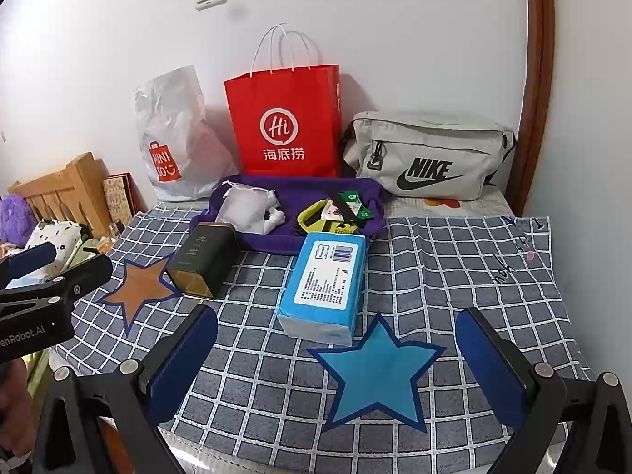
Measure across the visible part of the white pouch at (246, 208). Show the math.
True span ≈ 12.7 cm
Endpoints: (221, 204), (284, 216)
Span in pixels = √((284 − 221)² + (216 − 204)²) = 64 px
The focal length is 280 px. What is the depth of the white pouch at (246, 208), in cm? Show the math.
Depth = focal length × true span ÷ span in pixels = 280 × 12.7 ÷ 64 = 55.6 cm
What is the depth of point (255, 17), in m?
0.51
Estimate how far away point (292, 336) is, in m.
0.34
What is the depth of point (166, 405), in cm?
6.2
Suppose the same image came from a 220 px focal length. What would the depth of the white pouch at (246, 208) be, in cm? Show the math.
Depth = focal length × true span ÷ span in pixels = 220 × 12.7 ÷ 64 = 43.7 cm
